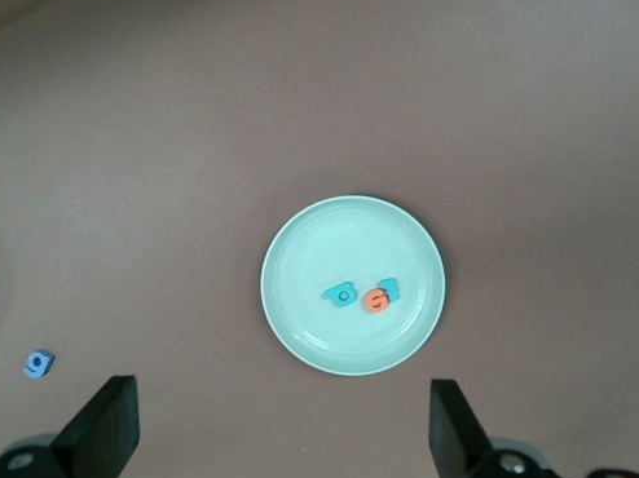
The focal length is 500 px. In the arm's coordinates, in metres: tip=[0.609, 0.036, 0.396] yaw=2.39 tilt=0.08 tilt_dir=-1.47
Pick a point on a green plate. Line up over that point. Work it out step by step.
Green plate: at (305, 336)
Going straight down, the gripper lands at: (330, 240)
Gap right in the image ≈ -0.030 m
Gap up in the image ≈ -0.109 m
Image right, in the arm's axes = (cos(yaw), sin(yaw)) = (cos(2.39), sin(2.39)) = (-0.731, 0.683)
Image up, in the arm's axes = (-sin(yaw), cos(yaw)) = (-0.683, -0.731)
Move = gap right × image right + gap up × image up = -0.030 × (-0.731, 0.683) + (-0.109) × (-0.683, -0.731) = (0.096, 0.059) m
New position = tip + move = (0.609, 0.036) + (0.096, 0.059) = (0.705, 0.095) m
Length of the move = √(0.096² + 0.059²) = 0.113 m
Lined up before moving (within 0.02 m)? 0.113 ≥ 0.02, so no
